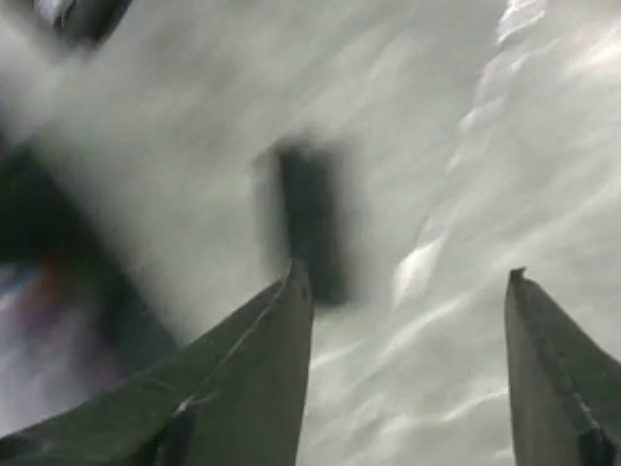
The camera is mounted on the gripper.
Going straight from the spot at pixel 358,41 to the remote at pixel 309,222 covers 0.065 m.
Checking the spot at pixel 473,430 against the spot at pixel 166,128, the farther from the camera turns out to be the spot at pixel 166,128.
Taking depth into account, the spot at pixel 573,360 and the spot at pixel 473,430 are 0.152 m apart.
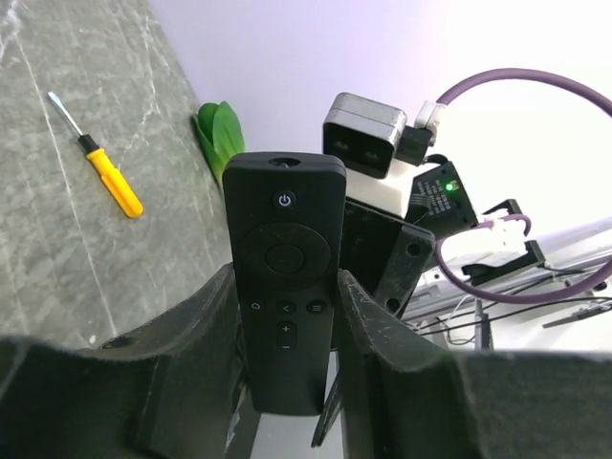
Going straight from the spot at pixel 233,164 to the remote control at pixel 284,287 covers 0.050 m.
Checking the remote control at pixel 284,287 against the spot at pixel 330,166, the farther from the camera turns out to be the remote control at pixel 284,287.
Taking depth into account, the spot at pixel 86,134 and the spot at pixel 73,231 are 0.112 m apart.
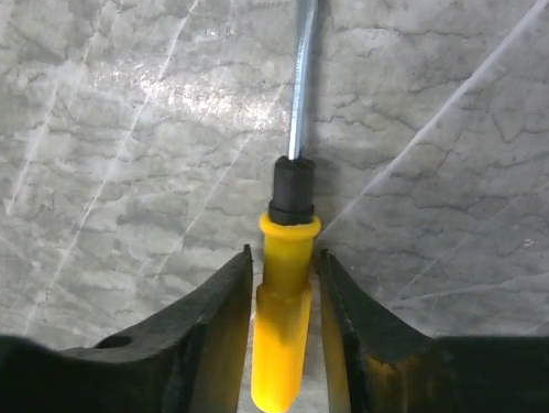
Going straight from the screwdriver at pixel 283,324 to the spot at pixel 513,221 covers 0.079 m.
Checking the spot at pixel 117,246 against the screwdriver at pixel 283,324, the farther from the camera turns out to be the spot at pixel 117,246.
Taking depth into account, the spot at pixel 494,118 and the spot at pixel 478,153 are 0.011 m apart.
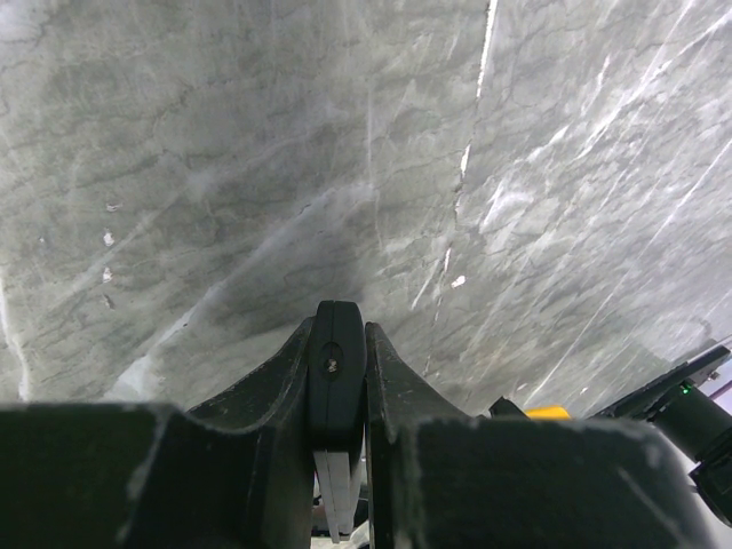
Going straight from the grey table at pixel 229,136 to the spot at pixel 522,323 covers 0.182 m.
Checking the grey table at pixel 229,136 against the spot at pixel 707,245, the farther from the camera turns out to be the spot at pixel 707,245.
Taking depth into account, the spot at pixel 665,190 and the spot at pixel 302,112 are 0.199 m apart.
